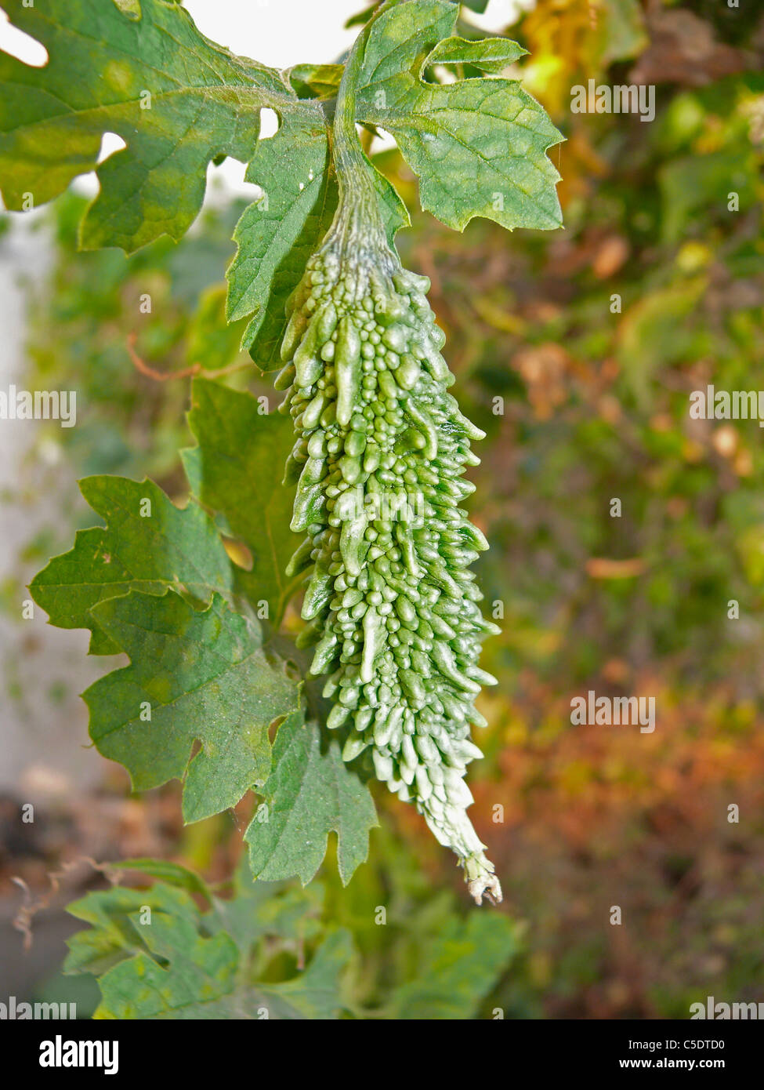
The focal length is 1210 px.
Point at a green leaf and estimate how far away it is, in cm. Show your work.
Pixel: (194, 958)
Endpoints: (70, 939), (338, 986)
Size in pixels = sqrt((338 - 70)**2 + (986 - 939)**2) = 272 px
Actual size ~ 6.5 cm
Depth = focal length * actual size / size in pixels = 1210 * 6.5 / 272 = 28.9 cm
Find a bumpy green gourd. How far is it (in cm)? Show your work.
Pixel: (387, 510)
Endpoints: (354, 52), (479, 902)
Size in pixels = sqrt((479 - 354)**2 + (902 - 52)**2) = 859 px
Actual size ~ 14.8 cm
Depth = focal length * actual size / size in pixels = 1210 * 14.8 / 859 = 20.8 cm
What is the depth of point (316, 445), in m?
0.205
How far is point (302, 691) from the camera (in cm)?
24.0
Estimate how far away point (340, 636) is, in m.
0.212
